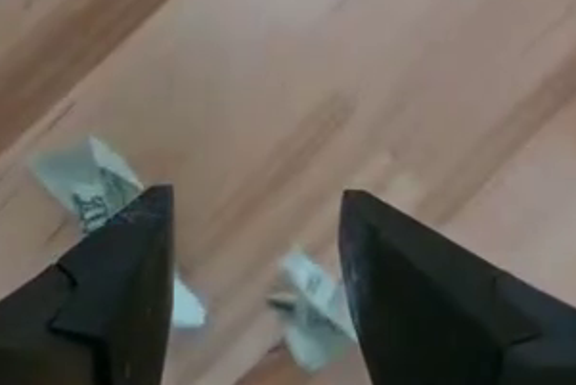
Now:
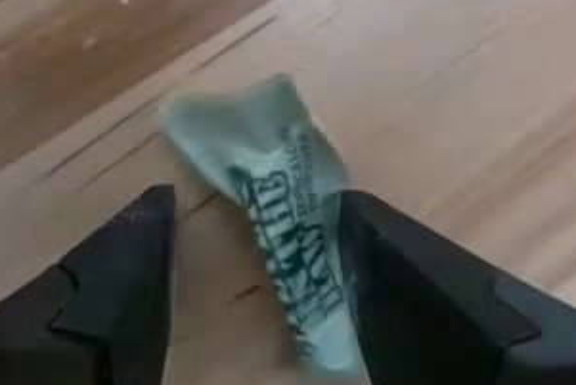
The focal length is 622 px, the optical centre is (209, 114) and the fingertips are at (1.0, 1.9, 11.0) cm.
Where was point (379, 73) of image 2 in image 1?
[159, 121]
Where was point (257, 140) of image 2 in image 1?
[85, 177]
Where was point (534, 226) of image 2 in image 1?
[300, 207]
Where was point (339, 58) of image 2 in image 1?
[129, 116]
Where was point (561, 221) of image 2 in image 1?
[318, 201]
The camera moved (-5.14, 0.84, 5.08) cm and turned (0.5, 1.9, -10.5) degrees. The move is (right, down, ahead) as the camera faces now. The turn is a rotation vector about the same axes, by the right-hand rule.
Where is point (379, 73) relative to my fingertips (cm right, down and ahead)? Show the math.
Match in image 1: (159, 121)
Lens distortion: small
Without the rotation = (159, 121) rotated by (-0.5, -1.9, 10.5) degrees = (137, 115)
Parallax in x = 137 - 379 = -242 px
Pixels from centre = 137 - 209 = -72 px
Depth = (focal length · move right - pixels from centre · move ahead) / parallax = (622 · (-5.14) - (-72) · 5.08) / (-242) = (-3197.08 - (-365.76)) / (-242) = -2831.32 / (-242) = 11.7 cm
Right of the camera = (x - centre x) · depth / focal length = (379 - 209) · 11.7 / 622 = 3.2 cm
Down from the camera = (y - centre y) · depth / focal length = (73 - 114) · 11.7 / 622 = -0.8 cm
Offset = (right, down, depth) - fingertips = (3.2, -0.8, 11.7) - (1.0, 1.9, 11.0) = (2.2, -2.7, 0.7) cm
Between the fingers? no
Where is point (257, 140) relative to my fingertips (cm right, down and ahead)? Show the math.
Match in image 1: (85, 177)
Lens distortion: small
Without the rotation = (85, 177) rotated by (-0.5, -1.9, 10.5) degrees = (53, 157)
Parallax in x = 53 - 257 = -204 px
Pixels from centre = 53 - 209 = -156 px
Depth = (focal length · move right - pixels from centre · move ahead) / parallax = (622 · (-5.14) - (-156) · 5.08) / (-204) = (-3197.08 - (-792.48)) / (-204) = -2404.6 / (-204) = 11.8 cm
Right of the camera = (x - centre x) · depth / focal length = (257 - 209) · 11.8 / 622 = 0.9 cm
Down from the camera = (y - centre y) · depth / focal length = (140 - 114) · 11.8 / 622 = 0.5 cm
Offset = (right, down, depth) - fingertips = (0.9, 0.5, 11.8) - (1.0, 1.9, 11.0) = (-0.1, -1.4, 0.8) cm
Between the fingers? maybe
